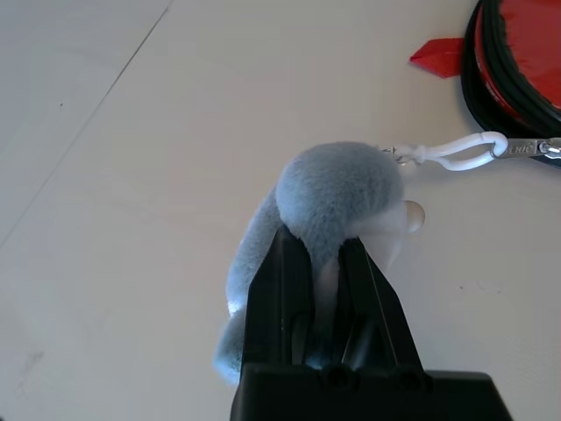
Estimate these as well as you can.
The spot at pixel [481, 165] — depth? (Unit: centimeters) 17.4
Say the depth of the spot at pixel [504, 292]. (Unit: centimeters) 15.8
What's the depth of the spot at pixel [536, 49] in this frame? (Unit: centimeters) 17.2
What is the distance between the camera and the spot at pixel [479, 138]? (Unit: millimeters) 171
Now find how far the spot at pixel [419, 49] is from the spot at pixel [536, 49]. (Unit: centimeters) 5.8
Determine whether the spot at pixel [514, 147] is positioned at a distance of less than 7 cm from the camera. No
